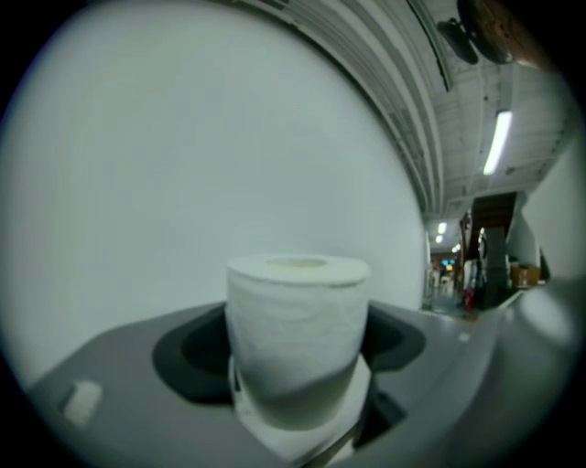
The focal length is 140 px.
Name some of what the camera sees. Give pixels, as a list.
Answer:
- roll (298, 330)

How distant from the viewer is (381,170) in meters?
0.602

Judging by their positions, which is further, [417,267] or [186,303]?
[417,267]

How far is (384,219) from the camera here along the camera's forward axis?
1.719ft

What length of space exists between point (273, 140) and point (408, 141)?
1.825 metres

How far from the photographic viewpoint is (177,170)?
0.130 meters

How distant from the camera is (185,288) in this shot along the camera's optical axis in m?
0.129

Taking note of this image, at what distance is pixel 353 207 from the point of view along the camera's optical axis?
14.36 inches

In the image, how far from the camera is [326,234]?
0.919 ft

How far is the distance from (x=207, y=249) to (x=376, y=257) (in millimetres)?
494

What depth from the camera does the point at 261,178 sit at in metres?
0.202

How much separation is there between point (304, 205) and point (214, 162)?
162mm

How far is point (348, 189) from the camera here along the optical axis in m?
0.357

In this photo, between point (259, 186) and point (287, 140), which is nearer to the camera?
point (259, 186)

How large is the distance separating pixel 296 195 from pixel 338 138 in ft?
0.952

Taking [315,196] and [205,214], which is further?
[315,196]

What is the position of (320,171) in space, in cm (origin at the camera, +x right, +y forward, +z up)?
(6.0, 29.1, 14.0)

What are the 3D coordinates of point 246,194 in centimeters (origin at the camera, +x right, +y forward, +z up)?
(-6.7, 18.6, 5.6)
